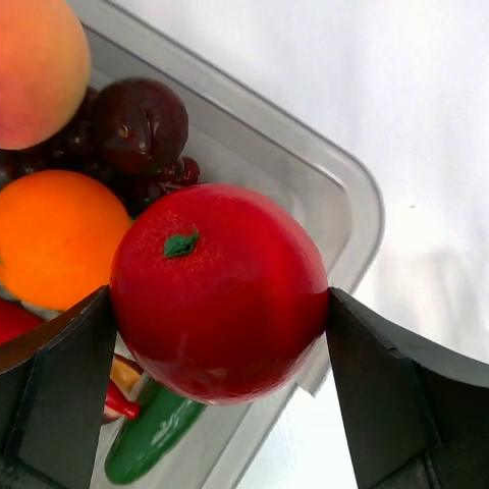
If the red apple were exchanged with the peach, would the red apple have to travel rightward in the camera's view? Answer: no
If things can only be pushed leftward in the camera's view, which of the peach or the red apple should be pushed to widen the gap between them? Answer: the peach
